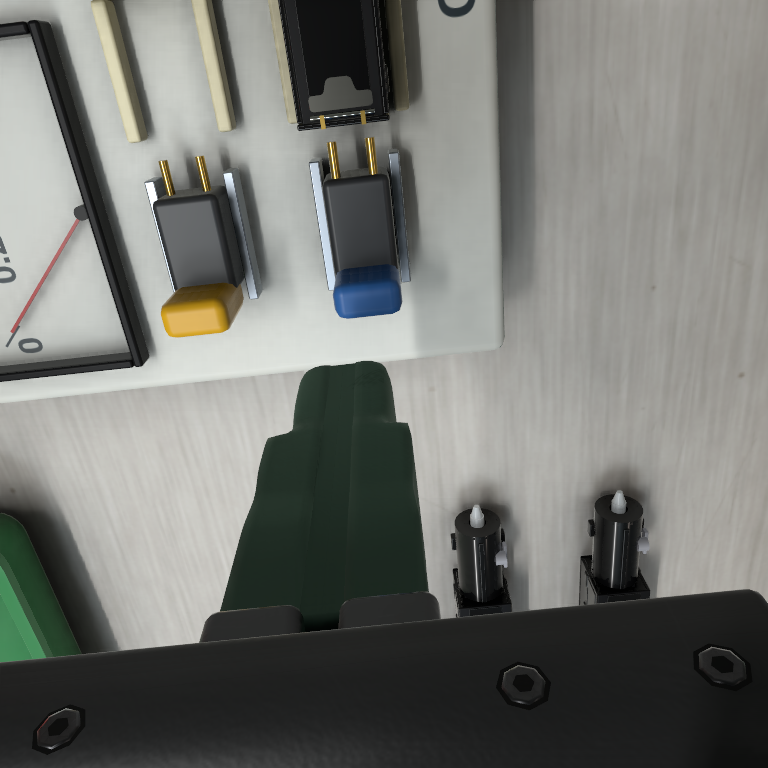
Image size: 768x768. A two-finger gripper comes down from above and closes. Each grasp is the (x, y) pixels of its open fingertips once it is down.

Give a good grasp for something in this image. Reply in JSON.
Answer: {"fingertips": [[132, 243], [273, 225]]}

